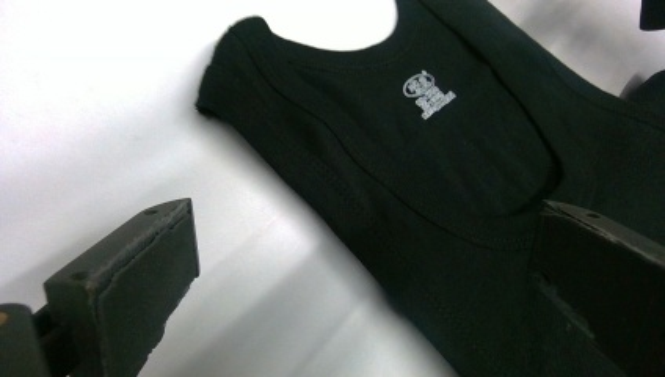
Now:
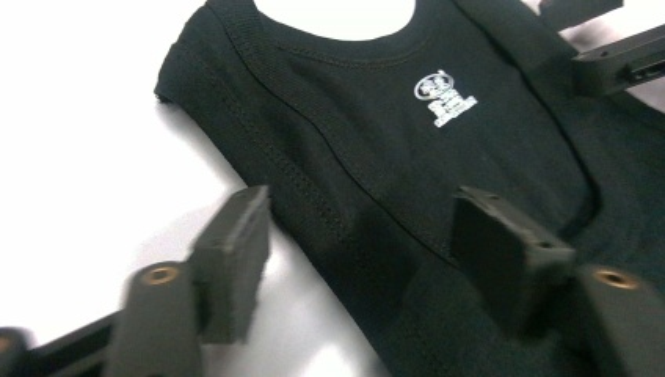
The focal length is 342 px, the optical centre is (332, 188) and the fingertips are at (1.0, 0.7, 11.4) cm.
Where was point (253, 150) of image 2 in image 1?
[279, 146]
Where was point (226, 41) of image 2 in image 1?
[249, 60]
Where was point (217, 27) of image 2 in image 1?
[241, 48]
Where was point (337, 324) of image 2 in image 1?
[361, 278]
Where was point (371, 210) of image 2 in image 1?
[376, 189]
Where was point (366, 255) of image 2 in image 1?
[377, 224]
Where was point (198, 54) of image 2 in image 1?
[230, 72]
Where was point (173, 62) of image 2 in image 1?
[211, 80]
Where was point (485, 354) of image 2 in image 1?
[475, 296]
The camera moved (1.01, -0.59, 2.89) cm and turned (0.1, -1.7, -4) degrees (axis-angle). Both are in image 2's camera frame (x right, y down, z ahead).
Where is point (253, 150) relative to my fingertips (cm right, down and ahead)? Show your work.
Same point in image 1: (279, 146)
Lens distortion: small
With the camera's turn undone = (279, 146) rotated by (-0.1, 1.7, 4) degrees = (292, 144)
Parallax in x = 292 - 253 = 39 px
Pixels from centre = 292 - 332 = -40 px
Depth = (focal length * move right - pixels from centre * move ahead) / parallax = (342 * 1.01 - (-40) * 2.89) / 39 = (345.42 - (-115.6)) / 39 = 461.02 / 39 = 11.8 cm
Right of the camera = (x - centre x) * depth / focal length = (253 - 332) * 11.8 / 342 = -2.7 cm
Down from the camera = (y - centre y) * depth / focal length = (150 - 188) * 11.8 / 342 = -1.3 cm
Offset = (right, down, depth) - fingertips = (-2.7, -1.3, 11.8) - (1.0, 0.7, 11.4) = (-3.7, -2.0, 0.4) cm
Between the fingers? no
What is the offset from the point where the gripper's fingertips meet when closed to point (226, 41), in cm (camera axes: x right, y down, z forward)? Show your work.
Same point in image 1: (249, 60)
Lens distortion: small
With the camera's turn undone = (249, 60) rotated by (-0.1, 1.7, 4) degrees = (269, 56)
Parallax in x = 269 - 226 = 43 px
Pixels from centre = 269 - 332 = -63 px
Depth = (focal length * move right - pixels from centre * move ahead) / parallax = (342 * 1.01 - (-63) * 2.89) / 43 = (345.42 - (-182.07)) / 43 = 527.49 / 43 = 12.3 cm
Right of the camera = (x - centre x) * depth / focal length = (226 - 332) * 12.3 / 342 = -3.8 cm
Down from the camera = (y - centre y) * depth / focal length = (41 - 188) * 12.3 / 342 = -5.3 cm
Offset = (right, down, depth) - fingertips = (-3.8, -5.3, 12.3) - (1.0, 0.7, 11.4) = (-4.8, -6.0, 0.9) cm
Between the fingers? no
